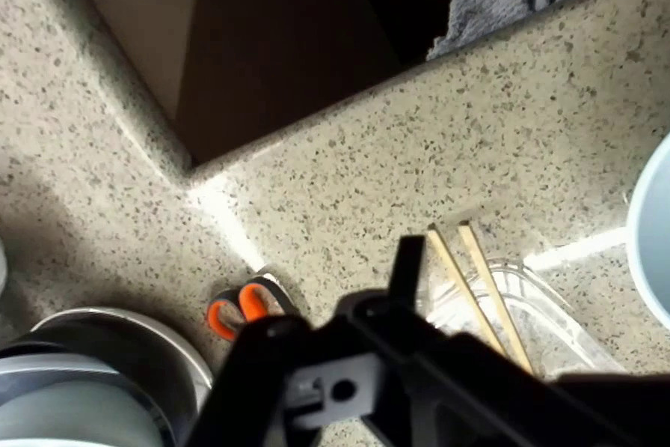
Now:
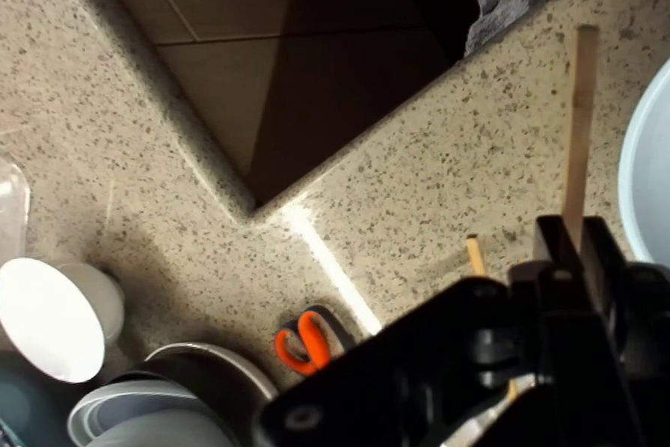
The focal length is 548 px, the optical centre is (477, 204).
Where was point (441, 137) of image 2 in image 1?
[428, 124]
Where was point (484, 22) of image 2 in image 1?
[469, 2]
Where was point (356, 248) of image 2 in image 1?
[314, 223]
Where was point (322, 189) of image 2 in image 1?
[283, 159]
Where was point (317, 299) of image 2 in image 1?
[261, 270]
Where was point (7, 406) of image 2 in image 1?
out of view
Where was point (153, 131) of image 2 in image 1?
[64, 64]
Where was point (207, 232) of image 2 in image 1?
[129, 188]
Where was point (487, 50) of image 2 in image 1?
[491, 45]
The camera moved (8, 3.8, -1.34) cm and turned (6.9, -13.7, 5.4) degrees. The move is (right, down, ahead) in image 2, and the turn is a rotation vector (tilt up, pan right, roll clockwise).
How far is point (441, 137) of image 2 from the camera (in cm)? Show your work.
Same point in image 1: (428, 124)
Lens distortion: small
Corrected for the turn = (428, 124) rotated by (-6.9, 13.7, -5.4) degrees = (555, 189)
Shift in x = 555 - 441 = 114 px
Pixels from centre = 555 - 477 = 78 px
Depth = (focal length * move right - pixels from centre * move ahead) / shift = (548 * 8 - 78 * (-1.34)) / 114 = (4384 - (-104.52)) / 114 = 4488.52 / 114 = 39.4 cm
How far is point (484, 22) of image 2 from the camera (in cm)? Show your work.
Same point in image 1: (469, 2)
Lens distortion: small
Corrected for the turn = (469, 2) rotated by (-6.9, 13.7, -5.4) degrees = (584, 66)
Shift in x = 584 - 484 = 100 px
Pixels from centre = 584 - 477 = 107 px
Depth = (focal length * move right - pixels from centre * move ahead) / shift = (548 * 8 - 107 * (-1.34)) / 100 = (4384 - (-143.38)) / 100 = 4527.38 / 100 = 45.3 cm
